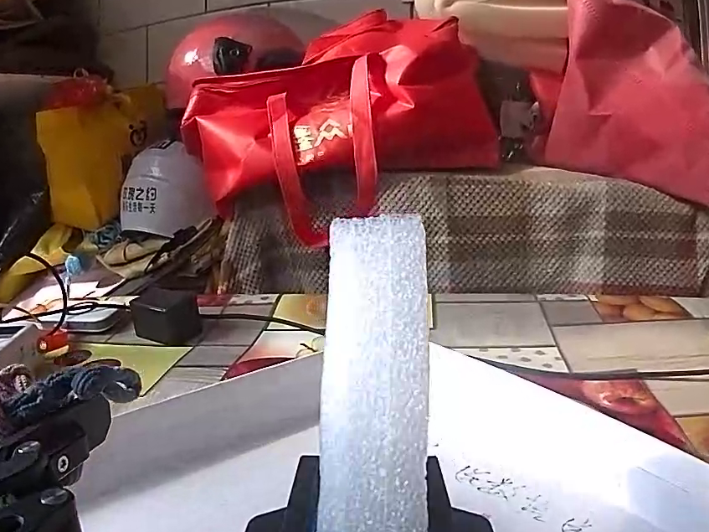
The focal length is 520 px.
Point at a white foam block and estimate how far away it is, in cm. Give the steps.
Pixel: (376, 353)
Edges: (320, 435), (427, 437)
Size in the image = √((427 − 320)² + (437 − 435)²) = 107 px
Real size ≈ 2.1 cm
Depth = focal length × real size ÷ size in the image = 520 × 2.1 ÷ 107 = 10.2 cm
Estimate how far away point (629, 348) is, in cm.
39.9
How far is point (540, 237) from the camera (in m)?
0.601
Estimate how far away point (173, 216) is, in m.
0.758
